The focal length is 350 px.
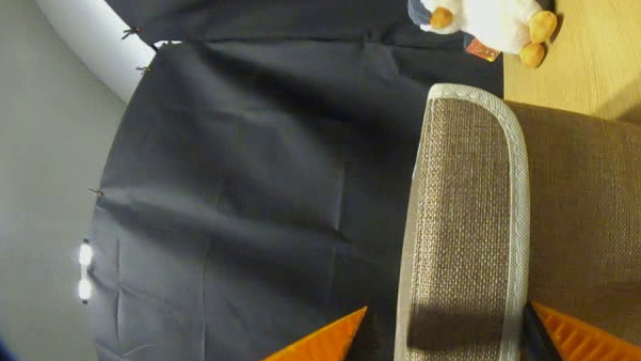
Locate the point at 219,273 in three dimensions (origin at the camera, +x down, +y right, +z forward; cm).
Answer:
(32.8, -34.1, 105.3)

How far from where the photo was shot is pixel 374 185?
952 millimetres

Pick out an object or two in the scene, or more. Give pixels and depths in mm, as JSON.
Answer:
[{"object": "storage box", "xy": [597, 195], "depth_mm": 140}]

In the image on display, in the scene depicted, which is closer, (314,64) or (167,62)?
(314,64)

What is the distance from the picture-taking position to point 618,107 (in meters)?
0.220

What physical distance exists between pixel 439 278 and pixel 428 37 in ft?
2.984

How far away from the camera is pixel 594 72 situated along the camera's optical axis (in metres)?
0.261

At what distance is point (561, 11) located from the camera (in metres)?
0.330

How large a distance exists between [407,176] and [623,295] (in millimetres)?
812

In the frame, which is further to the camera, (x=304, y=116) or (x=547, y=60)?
(x=304, y=116)

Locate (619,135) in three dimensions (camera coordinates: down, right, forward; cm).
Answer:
(-3.0, 16.9, 14.6)

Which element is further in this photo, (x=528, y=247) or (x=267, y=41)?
(x=267, y=41)

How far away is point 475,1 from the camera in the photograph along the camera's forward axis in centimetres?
38.3

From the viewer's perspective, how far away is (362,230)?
3.063 ft

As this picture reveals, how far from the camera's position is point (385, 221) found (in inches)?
36.08

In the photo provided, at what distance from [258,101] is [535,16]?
94.6 cm

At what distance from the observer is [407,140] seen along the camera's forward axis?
0.953m

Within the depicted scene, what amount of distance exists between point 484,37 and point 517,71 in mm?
126
